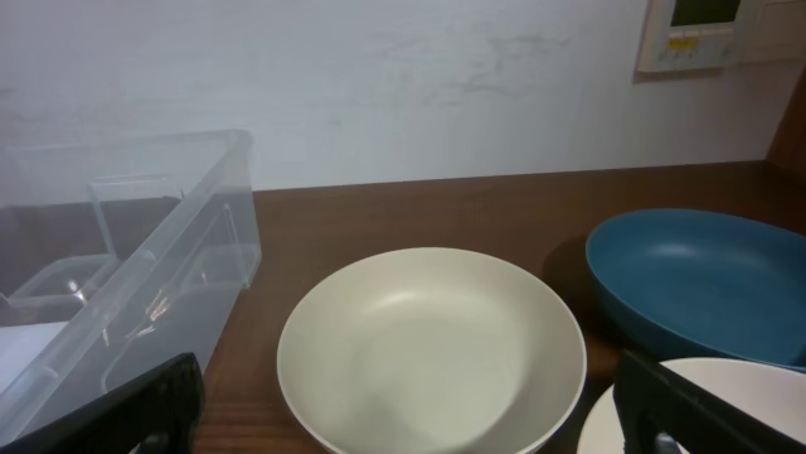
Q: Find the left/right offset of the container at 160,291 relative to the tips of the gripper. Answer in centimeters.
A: Something like 14.2 cm to the left.
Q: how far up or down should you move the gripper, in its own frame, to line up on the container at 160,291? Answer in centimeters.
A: You'd move 6.4 cm down.
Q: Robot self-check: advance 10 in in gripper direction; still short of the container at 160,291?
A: No
